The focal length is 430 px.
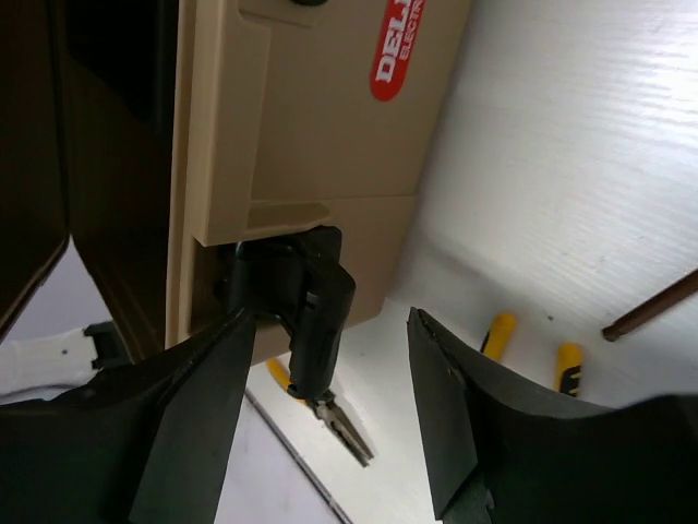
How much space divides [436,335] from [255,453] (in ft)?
1.695

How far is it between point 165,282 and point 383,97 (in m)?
0.211

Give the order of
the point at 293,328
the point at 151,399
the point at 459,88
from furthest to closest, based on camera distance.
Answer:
the point at 459,88 > the point at 293,328 > the point at 151,399

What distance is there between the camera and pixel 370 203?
9.65 inches

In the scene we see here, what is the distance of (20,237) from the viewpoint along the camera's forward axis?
293mm

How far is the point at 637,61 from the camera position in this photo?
19.5cm

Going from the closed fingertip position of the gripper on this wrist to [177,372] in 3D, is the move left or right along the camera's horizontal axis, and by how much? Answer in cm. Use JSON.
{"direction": "left", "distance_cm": 2.9}

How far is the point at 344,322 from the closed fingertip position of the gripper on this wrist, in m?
0.024

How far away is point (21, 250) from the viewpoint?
0.957 ft

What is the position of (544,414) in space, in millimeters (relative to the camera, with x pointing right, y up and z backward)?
(28, -21, -61)

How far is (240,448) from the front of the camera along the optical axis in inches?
23.19

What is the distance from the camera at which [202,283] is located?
0.193m

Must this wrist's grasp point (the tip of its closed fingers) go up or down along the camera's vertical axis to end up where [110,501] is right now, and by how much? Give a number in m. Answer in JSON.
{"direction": "down", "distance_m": 0.020}

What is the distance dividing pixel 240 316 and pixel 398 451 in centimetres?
27.3

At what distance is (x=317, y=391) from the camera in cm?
18.0

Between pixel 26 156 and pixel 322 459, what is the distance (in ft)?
1.213

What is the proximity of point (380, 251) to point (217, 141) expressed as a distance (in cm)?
14.9

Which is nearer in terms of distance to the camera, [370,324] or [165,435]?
[165,435]

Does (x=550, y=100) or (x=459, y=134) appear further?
(x=459, y=134)

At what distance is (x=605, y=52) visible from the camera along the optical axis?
0.204m

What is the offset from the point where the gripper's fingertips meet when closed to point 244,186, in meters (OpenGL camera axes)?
(-0.035, 0.049, -0.018)

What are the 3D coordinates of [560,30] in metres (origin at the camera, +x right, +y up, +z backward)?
(0.108, 0.122, -0.217)

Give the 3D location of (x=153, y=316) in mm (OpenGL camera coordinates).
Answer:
(-129, -31, -281)

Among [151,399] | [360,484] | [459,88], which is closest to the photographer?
[151,399]

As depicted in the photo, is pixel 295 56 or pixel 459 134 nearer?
pixel 295 56

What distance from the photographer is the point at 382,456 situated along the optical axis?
37.1 cm

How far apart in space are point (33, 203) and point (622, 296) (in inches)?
14.98
